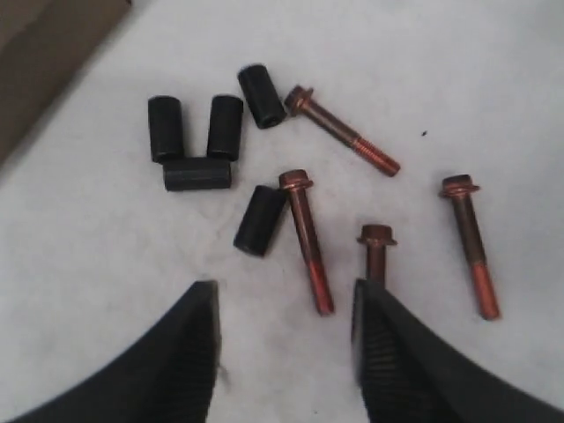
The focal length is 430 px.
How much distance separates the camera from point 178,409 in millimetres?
80

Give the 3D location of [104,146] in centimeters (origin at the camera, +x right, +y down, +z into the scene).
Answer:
(-9.2, -2.4, 22.5)

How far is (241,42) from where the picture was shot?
0.24 meters

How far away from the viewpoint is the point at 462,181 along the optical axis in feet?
0.71

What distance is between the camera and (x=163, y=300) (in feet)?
0.70

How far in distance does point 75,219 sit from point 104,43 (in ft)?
0.31

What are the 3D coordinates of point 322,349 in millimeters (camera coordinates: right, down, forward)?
(20, 77, 213)

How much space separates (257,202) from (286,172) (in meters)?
0.02

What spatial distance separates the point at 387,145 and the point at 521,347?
120 millimetres

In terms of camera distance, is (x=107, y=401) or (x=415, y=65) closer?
(x=107, y=401)

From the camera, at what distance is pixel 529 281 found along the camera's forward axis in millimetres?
222

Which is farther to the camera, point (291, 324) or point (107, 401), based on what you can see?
point (291, 324)

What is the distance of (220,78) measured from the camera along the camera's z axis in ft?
0.77

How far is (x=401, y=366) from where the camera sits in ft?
0.26

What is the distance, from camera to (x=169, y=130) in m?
0.21

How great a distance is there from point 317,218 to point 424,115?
0.265 feet

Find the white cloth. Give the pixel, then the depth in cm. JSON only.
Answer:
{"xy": [458, 62], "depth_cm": 24.1}
